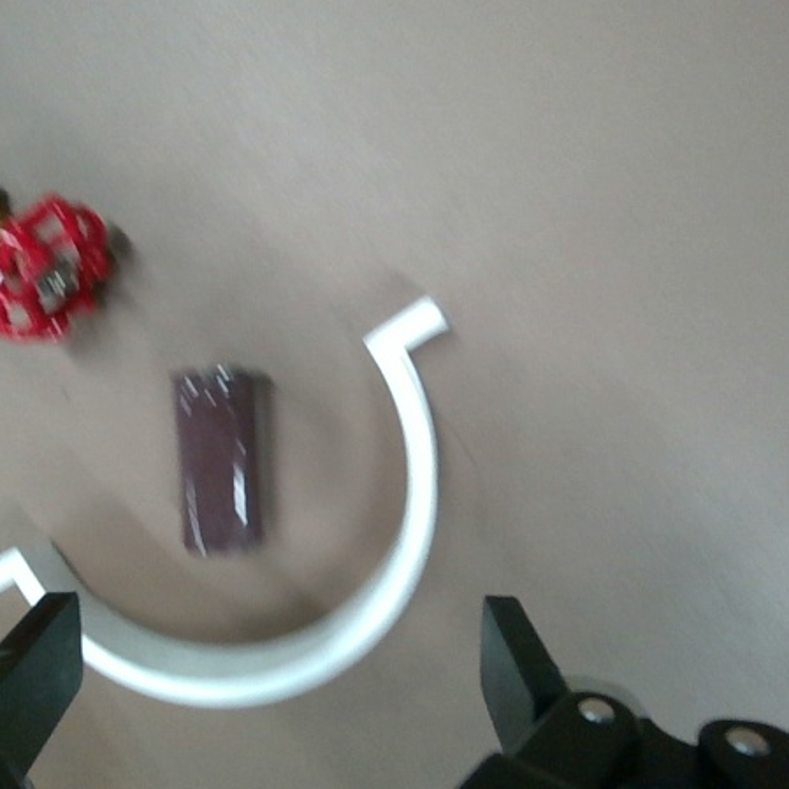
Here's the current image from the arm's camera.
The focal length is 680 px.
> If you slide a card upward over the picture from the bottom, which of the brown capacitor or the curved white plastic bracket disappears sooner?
the curved white plastic bracket
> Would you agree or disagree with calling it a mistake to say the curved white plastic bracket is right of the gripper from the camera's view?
agree
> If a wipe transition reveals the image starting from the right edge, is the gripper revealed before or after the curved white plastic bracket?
before
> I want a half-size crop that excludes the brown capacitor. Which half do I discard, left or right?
left
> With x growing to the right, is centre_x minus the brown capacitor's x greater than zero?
yes
